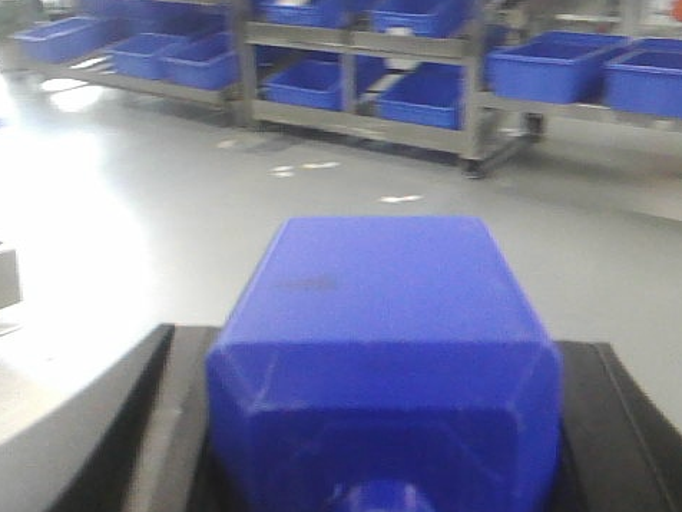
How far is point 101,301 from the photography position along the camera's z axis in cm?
225.1

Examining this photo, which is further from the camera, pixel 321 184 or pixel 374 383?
pixel 321 184

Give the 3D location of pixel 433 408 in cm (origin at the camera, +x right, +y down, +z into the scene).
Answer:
(1.1, 1.8, 8.3)

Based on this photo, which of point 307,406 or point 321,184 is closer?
point 307,406

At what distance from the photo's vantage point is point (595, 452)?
0.09m

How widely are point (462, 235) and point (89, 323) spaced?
216.5 centimetres

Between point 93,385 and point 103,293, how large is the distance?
231.1 centimetres

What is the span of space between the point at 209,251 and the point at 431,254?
2442 mm

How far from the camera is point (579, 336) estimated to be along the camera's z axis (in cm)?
196.6

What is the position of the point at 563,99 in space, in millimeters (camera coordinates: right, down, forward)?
(839, -590, 2654)

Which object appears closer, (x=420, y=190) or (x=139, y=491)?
(x=139, y=491)

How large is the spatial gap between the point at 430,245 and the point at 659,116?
263.4 centimetres

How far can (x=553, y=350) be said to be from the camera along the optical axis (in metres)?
0.09

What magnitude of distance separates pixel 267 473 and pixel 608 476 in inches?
1.58

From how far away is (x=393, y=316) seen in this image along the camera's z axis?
0.09m

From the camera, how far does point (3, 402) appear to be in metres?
0.60

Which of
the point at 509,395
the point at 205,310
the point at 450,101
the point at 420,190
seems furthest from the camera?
the point at 450,101

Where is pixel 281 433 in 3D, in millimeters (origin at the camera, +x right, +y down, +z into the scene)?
(-7, 21, 84)

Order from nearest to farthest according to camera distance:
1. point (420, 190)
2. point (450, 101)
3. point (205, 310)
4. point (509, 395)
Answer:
point (509, 395) → point (205, 310) → point (420, 190) → point (450, 101)

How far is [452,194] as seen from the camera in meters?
2.91

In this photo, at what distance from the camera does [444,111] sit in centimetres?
306.1

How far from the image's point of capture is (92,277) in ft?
7.86
